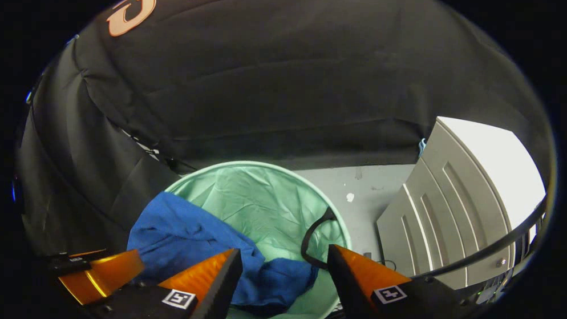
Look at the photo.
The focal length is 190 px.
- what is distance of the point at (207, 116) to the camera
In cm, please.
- 81.4 cm.
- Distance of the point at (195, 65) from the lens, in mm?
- 593 mm.
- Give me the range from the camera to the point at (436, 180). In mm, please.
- 314 mm.
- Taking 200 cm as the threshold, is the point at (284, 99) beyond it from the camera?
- No.
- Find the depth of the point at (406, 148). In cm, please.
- 104.7 cm.
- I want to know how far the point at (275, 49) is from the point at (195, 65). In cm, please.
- 32.4 cm.
